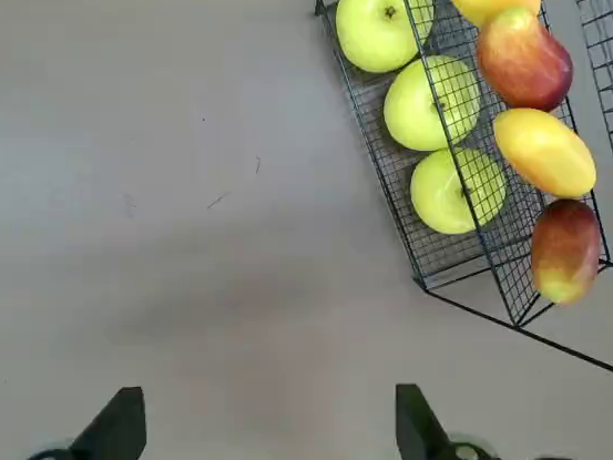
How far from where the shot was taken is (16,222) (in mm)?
607

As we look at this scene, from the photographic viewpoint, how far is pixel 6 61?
1.886 ft

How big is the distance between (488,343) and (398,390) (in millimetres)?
571

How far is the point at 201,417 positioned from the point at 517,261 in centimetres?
52.3

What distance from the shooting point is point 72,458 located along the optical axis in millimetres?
97

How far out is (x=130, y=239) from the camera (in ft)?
2.006

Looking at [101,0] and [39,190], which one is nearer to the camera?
[101,0]

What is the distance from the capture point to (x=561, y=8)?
560 mm

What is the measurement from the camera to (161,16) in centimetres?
56.7

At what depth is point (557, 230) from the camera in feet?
1.331

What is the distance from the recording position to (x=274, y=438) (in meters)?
0.657

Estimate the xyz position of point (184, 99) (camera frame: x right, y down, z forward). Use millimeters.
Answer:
(-166, -178, 583)

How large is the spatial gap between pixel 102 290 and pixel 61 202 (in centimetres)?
14.0

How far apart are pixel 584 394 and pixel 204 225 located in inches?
24.48

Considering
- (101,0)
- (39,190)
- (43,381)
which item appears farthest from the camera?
(43,381)

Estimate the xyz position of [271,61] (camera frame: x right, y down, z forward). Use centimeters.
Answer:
(-4.8, -22.5, 57.6)

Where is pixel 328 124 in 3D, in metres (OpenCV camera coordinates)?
(0.030, -0.143, 0.588)

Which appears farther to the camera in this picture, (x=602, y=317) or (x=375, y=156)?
(x=602, y=317)

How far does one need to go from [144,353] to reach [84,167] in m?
0.284

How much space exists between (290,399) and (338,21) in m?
0.524

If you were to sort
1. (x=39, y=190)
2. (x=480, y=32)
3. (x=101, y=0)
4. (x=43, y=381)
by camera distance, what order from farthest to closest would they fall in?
(x=43, y=381) > (x=39, y=190) > (x=101, y=0) > (x=480, y=32)

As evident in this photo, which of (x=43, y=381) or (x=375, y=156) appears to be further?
(x=43, y=381)

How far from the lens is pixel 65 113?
1.921 feet
